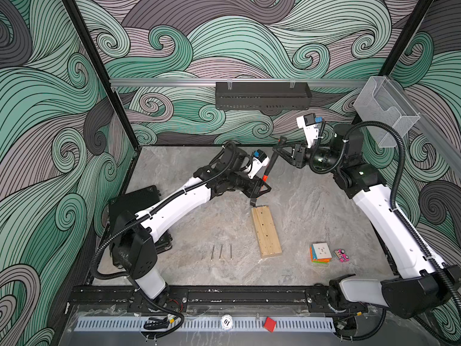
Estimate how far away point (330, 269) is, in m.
0.82
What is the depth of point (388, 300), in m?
0.46
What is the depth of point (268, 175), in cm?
71.3
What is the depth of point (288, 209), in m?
0.98
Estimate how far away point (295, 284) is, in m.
0.79
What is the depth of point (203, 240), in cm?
88.9
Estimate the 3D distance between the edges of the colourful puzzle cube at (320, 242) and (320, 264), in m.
0.08
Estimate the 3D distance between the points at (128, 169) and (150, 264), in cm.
83.5
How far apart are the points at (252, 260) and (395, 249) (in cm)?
51.4
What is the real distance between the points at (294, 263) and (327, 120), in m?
0.73
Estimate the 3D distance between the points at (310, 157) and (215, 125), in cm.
68.8
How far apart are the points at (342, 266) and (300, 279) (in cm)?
17.5
